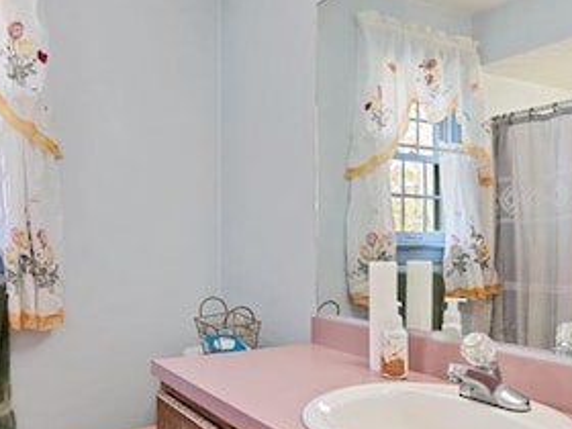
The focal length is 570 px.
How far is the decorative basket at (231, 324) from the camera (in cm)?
222.1
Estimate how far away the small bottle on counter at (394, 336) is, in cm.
135.8
